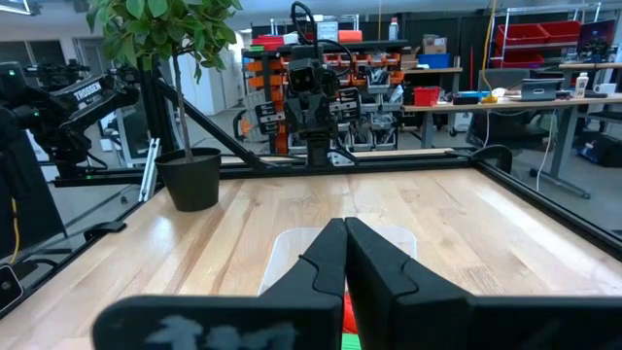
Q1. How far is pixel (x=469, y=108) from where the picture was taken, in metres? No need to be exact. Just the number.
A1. 2.2

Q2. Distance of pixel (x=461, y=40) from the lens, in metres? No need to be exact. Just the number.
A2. 3.7

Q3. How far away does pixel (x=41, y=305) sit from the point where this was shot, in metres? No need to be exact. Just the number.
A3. 0.4

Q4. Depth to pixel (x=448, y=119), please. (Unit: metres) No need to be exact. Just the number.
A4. 3.5

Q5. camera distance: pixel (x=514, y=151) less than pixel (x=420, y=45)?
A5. Yes

